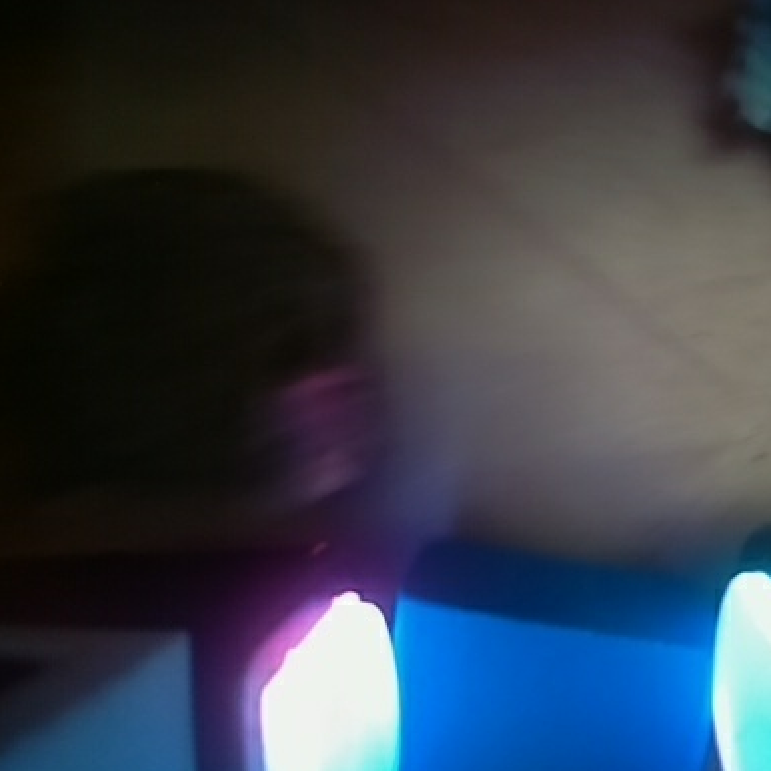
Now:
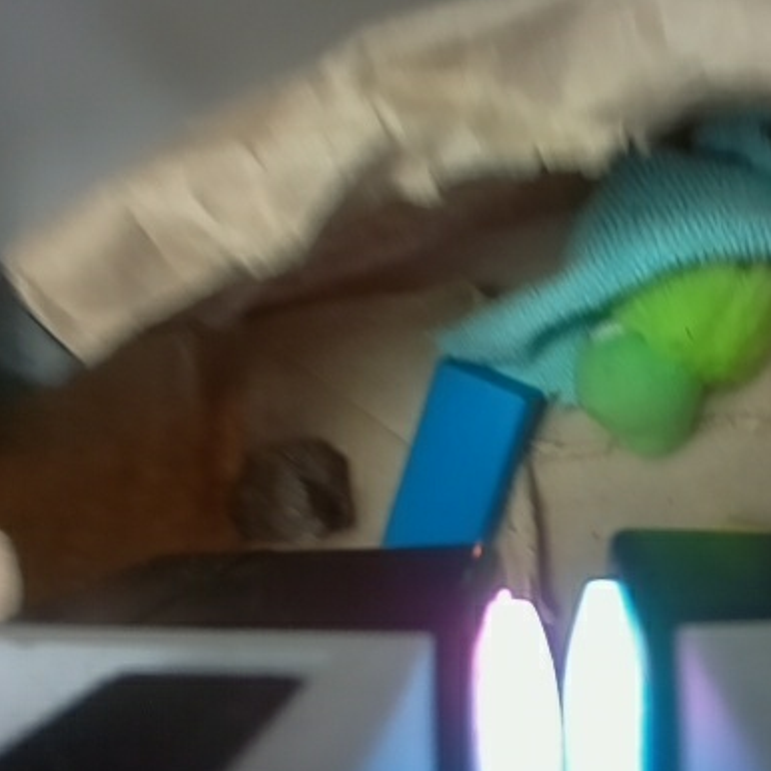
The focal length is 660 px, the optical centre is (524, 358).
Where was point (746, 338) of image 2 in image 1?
out of view
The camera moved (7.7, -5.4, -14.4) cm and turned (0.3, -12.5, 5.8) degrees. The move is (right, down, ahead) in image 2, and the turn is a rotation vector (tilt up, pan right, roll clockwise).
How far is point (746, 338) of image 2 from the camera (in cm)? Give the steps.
In image 1: out of view, so can't triangulate
Depth by eye ~ 18.6 cm
